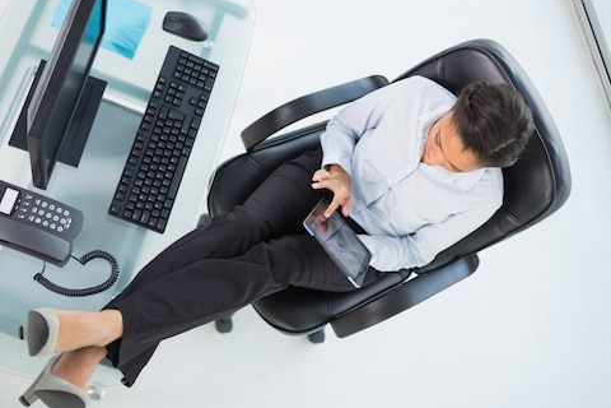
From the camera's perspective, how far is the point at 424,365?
2299 mm

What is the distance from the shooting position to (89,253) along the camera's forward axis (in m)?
1.44

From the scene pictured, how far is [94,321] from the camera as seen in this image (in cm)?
121

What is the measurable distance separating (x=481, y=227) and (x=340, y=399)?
952 millimetres

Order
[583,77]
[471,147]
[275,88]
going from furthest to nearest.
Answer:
[583,77] > [275,88] > [471,147]

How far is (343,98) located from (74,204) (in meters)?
0.79

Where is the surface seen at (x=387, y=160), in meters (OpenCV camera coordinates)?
(0.22, -0.12, 1.60)

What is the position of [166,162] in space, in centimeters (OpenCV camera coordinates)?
(-38, -11, 156)

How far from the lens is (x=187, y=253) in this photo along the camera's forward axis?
146 centimetres

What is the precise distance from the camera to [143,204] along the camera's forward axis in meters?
1.50

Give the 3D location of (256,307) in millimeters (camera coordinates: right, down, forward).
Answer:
(-143, 301, 1709)

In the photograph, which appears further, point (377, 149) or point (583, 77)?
point (583, 77)

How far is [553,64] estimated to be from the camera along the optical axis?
2.87m

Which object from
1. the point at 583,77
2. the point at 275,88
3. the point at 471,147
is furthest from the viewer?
the point at 583,77

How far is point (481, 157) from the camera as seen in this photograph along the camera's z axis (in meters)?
1.31

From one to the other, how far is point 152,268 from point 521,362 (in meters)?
1.64

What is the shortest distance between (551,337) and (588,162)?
33.0 inches

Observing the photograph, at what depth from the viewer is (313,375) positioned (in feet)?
7.13

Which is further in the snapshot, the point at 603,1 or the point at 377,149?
the point at 603,1

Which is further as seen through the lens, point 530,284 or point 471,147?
point 530,284

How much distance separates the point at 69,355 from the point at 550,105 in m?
2.40

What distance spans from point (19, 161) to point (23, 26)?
0.41m

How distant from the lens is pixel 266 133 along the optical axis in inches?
64.6
